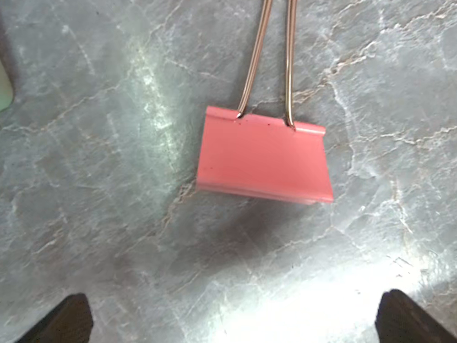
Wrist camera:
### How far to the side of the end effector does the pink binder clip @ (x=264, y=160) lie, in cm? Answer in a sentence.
The lateral move that lines the hand up with the pink binder clip @ (x=264, y=160) is 1.2 centimetres right.

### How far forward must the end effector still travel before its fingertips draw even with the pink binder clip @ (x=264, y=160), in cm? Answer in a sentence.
The along-axis distance from the fingertips to the pink binder clip @ (x=264, y=160) works out to 4.0 centimetres.

